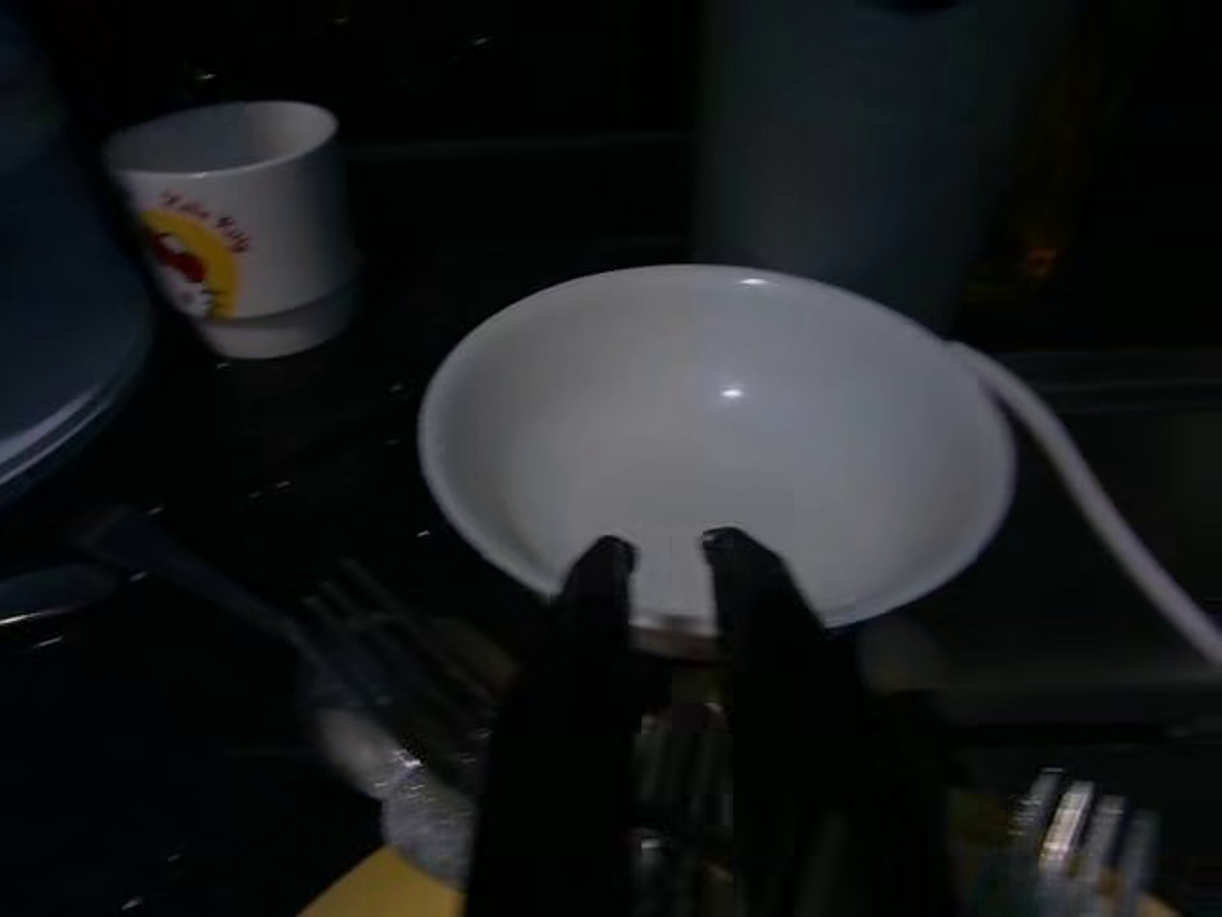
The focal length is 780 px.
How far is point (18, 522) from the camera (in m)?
0.259
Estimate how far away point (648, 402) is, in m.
0.265
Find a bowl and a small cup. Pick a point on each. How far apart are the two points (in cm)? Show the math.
Bowl: at (646, 405), depth ≈ 26.4 cm
Small cup: at (235, 182), depth ≈ 28.7 cm
Gap in the image plane ≈ 17.4 cm
Depth gap = 28.7 - 26.4 = 2.3 cm
Straight-line distance = √(gap in the image plane² + depth gap²) = √(17.4² + 2.3²) = 17.6 cm
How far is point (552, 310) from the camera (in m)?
0.254
